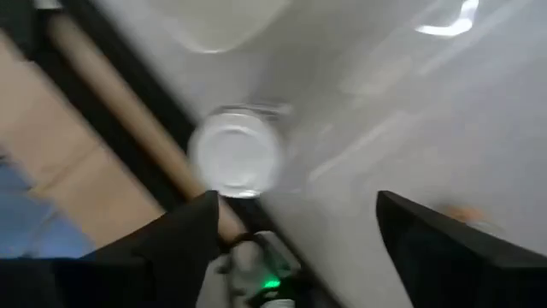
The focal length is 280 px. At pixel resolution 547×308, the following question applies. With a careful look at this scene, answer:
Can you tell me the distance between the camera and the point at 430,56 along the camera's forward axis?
0.691 feet

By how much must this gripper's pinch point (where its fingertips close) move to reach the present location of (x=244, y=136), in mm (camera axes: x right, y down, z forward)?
(-25, -29, 25)

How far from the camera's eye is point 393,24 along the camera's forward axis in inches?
8.20

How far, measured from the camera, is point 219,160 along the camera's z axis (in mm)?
137

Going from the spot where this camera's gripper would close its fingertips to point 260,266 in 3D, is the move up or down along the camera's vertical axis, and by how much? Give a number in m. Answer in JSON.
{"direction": "down", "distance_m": 0.081}

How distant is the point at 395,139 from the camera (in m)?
0.229

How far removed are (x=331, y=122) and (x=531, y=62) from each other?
15.2cm

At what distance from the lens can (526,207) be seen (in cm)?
23.1

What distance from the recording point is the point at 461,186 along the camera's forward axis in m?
0.233

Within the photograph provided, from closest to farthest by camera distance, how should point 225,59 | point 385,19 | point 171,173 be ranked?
point 385,19 → point 225,59 → point 171,173

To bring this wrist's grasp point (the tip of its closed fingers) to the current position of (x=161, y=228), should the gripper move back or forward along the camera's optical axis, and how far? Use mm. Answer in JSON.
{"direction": "back", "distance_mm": 38}

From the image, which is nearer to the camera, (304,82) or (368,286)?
(304,82)

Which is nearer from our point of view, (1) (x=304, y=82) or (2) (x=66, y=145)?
(1) (x=304, y=82)

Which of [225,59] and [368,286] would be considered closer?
[225,59]

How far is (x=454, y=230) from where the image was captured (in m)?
0.072

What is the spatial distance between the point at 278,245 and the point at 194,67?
0.566 feet

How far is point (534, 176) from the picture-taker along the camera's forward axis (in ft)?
0.734

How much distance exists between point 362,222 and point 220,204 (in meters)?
0.130

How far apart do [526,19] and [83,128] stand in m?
0.374

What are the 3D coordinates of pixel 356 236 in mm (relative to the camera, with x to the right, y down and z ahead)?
(75, 74, 255)

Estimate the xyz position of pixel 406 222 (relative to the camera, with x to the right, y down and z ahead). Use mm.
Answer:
(41, 20, 86)

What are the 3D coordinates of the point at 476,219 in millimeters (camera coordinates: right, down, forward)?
(175, 55, 238)

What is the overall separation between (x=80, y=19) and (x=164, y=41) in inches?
2.49

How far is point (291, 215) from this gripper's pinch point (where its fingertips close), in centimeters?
15.3

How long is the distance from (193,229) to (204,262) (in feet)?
0.057

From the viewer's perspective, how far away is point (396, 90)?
22.0cm

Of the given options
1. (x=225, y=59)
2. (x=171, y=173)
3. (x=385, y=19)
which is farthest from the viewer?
(x=171, y=173)
